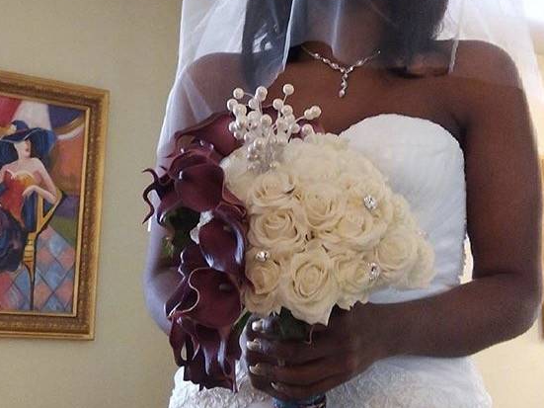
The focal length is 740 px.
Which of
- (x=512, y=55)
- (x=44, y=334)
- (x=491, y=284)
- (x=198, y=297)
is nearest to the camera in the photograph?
(x=198, y=297)

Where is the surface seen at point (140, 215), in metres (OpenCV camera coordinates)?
(-0.39, 0.04, 2.21)

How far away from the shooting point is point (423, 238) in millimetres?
635

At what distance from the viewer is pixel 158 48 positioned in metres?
2.34

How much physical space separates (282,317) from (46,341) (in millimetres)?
1585

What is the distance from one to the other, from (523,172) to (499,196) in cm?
4

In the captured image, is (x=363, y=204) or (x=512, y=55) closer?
(x=363, y=204)

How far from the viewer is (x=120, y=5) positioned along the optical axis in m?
2.31

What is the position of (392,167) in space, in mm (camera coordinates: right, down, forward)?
(130, -39, 808)

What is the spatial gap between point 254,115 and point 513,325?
36 centimetres

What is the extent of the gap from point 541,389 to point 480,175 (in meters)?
2.25

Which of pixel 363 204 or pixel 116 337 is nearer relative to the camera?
pixel 363 204

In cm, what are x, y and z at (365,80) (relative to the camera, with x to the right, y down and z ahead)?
(11, -15, 89)

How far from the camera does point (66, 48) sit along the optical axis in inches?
86.3

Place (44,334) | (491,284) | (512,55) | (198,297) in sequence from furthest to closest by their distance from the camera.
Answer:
(44,334)
(512,55)
(491,284)
(198,297)

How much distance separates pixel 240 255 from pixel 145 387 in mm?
1688

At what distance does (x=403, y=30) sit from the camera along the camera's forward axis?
0.89 meters

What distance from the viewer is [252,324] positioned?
630 mm

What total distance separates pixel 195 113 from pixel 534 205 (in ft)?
1.34

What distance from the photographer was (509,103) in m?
0.84

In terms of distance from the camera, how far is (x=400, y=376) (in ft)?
2.44

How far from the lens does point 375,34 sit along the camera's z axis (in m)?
0.90

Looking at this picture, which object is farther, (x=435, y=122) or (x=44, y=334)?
(x=44, y=334)
